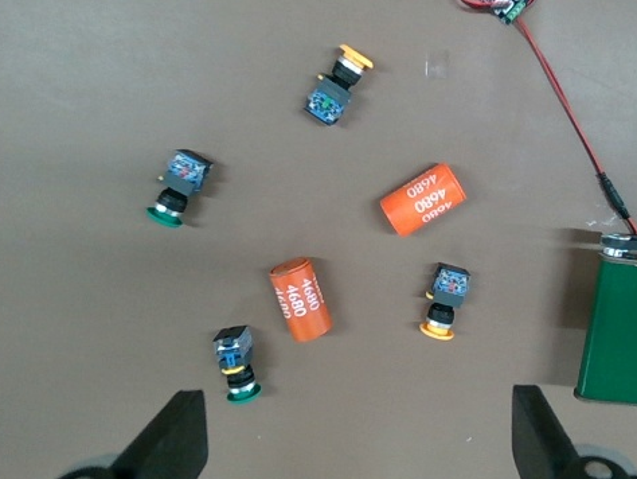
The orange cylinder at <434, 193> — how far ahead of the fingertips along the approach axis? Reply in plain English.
The approach depth from the fingertips to the orange cylinder at <434, 193> is about 37.2 cm.
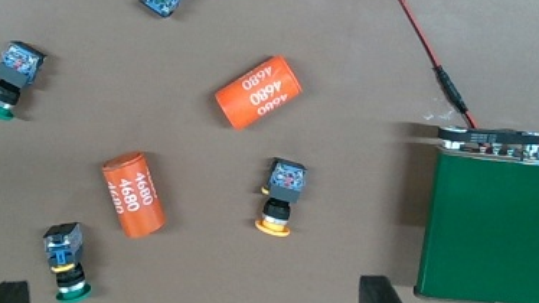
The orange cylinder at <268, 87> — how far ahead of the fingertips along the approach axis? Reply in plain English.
The approach depth from the fingertips to the orange cylinder at <268, 87> is about 40.6 cm.
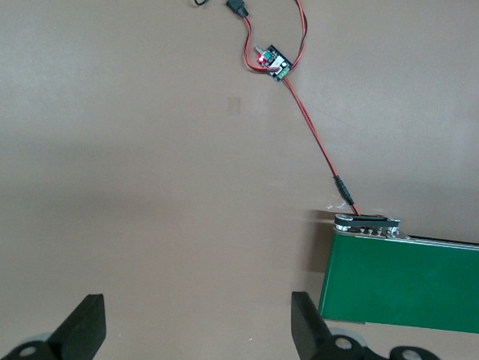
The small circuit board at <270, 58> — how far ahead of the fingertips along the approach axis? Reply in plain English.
The approach depth from the fingertips to the small circuit board at <270, 58> is about 36.6 cm.
